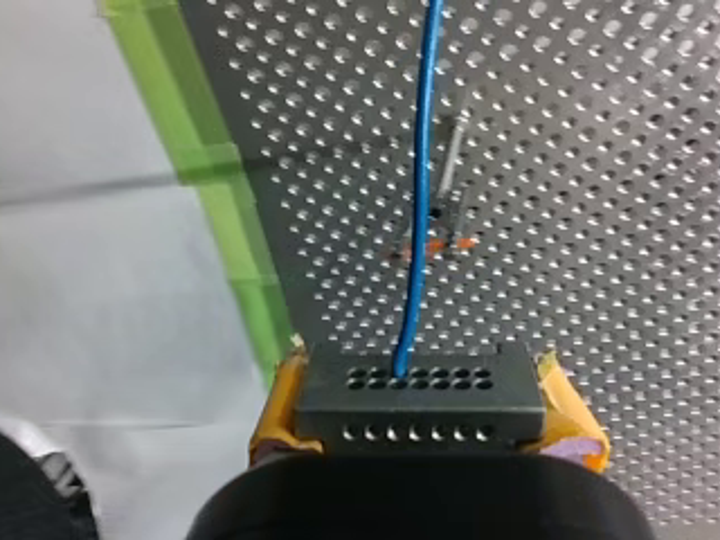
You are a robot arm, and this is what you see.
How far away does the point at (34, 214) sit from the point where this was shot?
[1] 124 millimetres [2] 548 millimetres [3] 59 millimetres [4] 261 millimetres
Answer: 2
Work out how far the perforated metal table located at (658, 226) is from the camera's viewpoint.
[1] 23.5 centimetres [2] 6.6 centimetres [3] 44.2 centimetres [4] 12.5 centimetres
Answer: 3
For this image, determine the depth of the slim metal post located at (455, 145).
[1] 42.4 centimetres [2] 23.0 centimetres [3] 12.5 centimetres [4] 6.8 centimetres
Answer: 1
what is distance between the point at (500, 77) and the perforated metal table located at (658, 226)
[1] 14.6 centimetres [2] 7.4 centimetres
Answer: 1
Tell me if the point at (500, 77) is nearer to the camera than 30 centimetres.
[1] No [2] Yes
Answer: 1
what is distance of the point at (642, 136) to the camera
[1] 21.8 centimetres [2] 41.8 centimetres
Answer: 2
